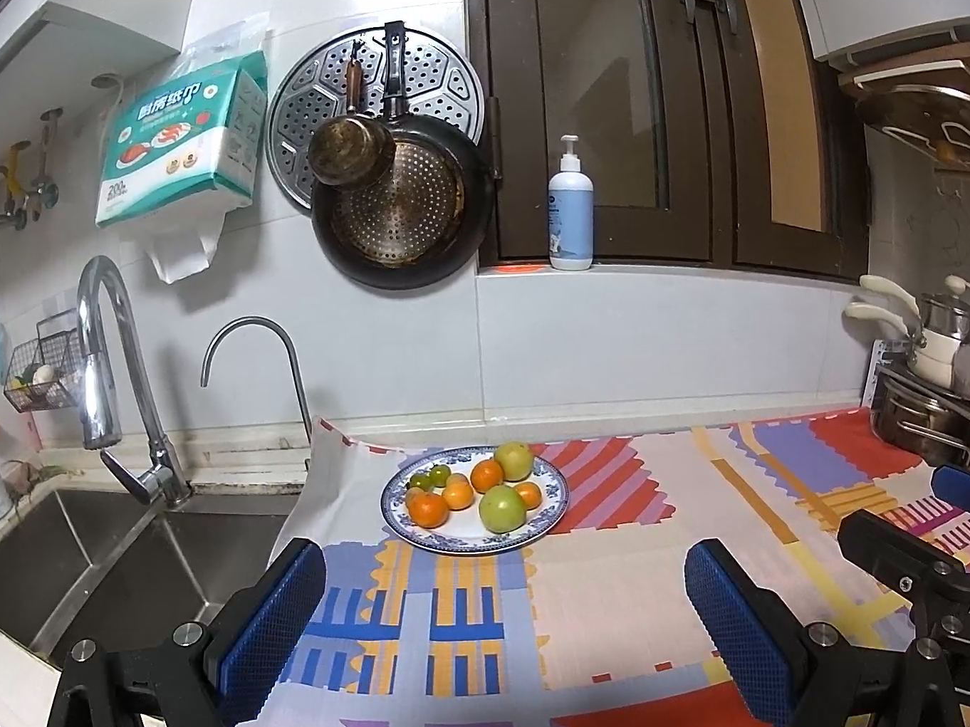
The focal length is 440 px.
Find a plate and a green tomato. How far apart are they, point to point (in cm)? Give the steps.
Plate: pixel (464, 536), depth ≈ 44.4 cm
Green tomato: pixel (500, 510), depth ≈ 43.3 cm
Gap in the image plane ≈ 4.8 cm
Depth gap = 44.4 − 43.3 = 1.1 cm
Straight-line distance = √(gap in the image plane² + depth gap²) = √(4.8² + 1.1²) = 4.9 cm
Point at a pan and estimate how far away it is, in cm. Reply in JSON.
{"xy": [404, 231], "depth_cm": 46.9}
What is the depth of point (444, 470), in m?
0.532
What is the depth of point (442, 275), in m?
0.522
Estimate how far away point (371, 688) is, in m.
0.274
